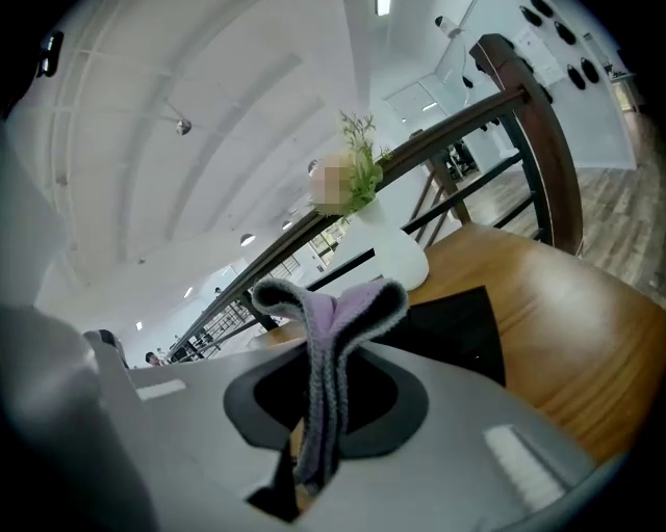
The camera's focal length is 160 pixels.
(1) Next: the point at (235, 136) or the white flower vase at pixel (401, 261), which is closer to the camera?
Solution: the white flower vase at pixel (401, 261)
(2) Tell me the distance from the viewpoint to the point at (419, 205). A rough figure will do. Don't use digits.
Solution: one hundred seventy-two centimetres
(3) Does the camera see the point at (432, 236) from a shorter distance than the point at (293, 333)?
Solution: no
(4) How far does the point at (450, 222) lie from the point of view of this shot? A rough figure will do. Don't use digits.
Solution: one hundred seventy-seven centimetres
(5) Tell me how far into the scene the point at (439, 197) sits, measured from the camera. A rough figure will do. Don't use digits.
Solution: one hundred sixty-five centimetres
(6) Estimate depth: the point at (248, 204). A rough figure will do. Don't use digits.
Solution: five hundred twenty-three centimetres
